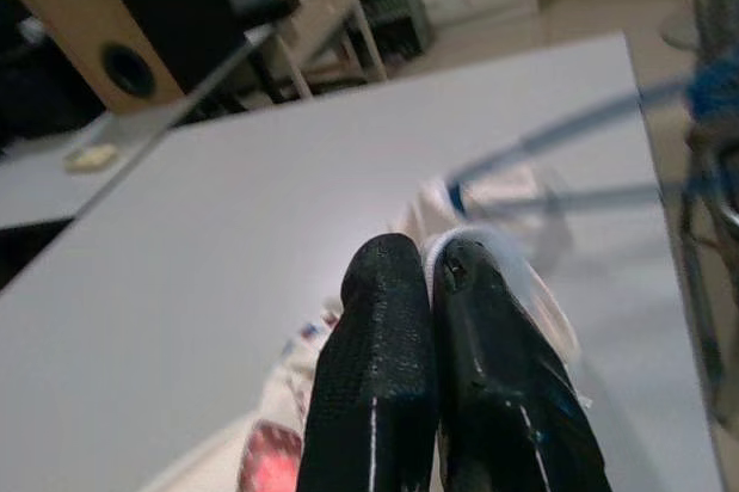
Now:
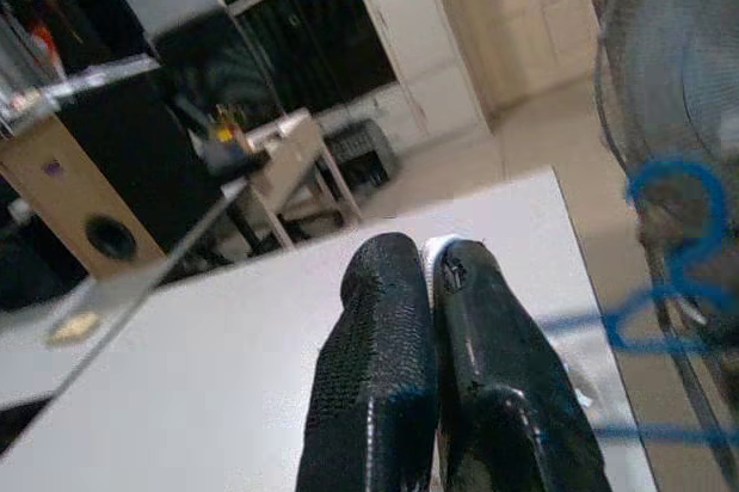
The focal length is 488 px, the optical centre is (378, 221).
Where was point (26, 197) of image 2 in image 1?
[37, 15]
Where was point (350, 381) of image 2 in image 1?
on the gripper
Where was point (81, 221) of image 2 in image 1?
[97, 49]
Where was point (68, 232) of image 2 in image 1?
[84, 60]
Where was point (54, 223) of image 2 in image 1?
[68, 49]
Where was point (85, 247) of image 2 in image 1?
[102, 79]
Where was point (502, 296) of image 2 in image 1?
on the gripper
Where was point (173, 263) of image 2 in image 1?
[192, 105]
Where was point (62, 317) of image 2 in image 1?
[80, 147]
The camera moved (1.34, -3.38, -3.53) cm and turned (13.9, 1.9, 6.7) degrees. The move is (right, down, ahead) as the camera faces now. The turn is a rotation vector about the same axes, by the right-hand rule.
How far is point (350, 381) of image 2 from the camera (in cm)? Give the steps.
Match in image 1: it moves with the camera, so can't triangulate
Estimated depth ~ 6.0 cm
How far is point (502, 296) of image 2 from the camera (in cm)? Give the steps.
Match in image 1: it moves with the camera, so can't triangulate
Estimated depth ~ 7.3 cm
